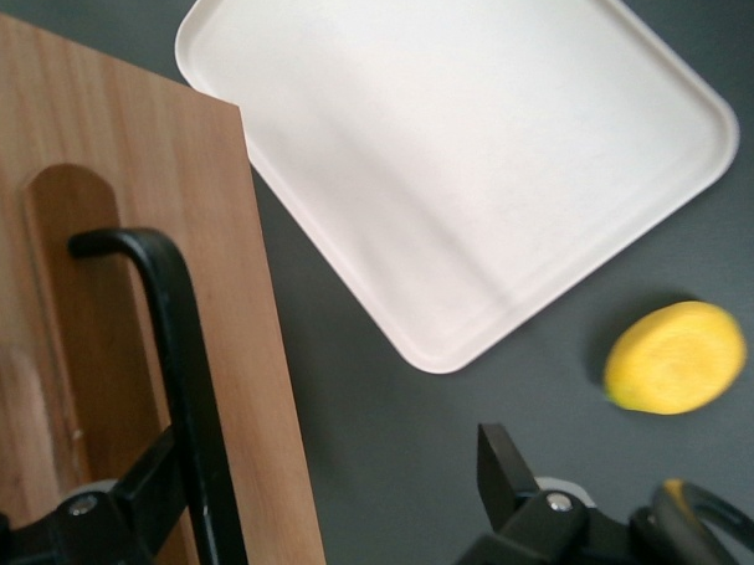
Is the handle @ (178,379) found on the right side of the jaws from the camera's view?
no

